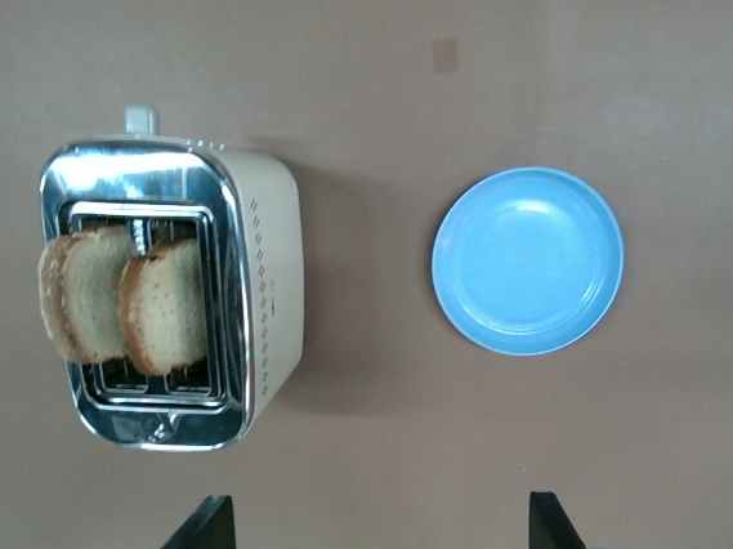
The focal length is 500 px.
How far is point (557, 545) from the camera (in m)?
0.12
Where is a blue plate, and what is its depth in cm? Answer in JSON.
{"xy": [528, 257], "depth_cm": 53.4}
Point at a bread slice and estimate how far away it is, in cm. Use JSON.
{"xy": [161, 282], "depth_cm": 36.3}
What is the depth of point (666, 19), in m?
0.48
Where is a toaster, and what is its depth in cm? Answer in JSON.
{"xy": [168, 187], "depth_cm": 35.6}
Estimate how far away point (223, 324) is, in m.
0.39
